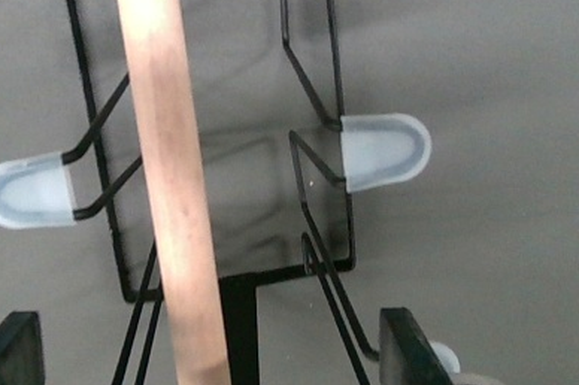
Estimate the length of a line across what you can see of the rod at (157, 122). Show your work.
Actual size ≈ 1.3 cm
Edge pixels: (137, 126), (196, 116)
Size in pixels = √((196 − 137)² + (126 − 116)²) = 60 px
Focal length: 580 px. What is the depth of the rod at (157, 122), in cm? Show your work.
Distance from the camera = focal length × actual size ÷ size in pixels = 580 × 1.3 ÷ 60 = 12.6 cm
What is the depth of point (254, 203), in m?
0.318
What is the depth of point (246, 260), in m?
0.325
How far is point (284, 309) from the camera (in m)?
0.333
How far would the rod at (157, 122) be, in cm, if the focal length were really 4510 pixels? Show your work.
Distance from the camera = focal length × actual size ÷ size in pixels = 4510 × 1.3 ÷ 60 = 97.7 cm
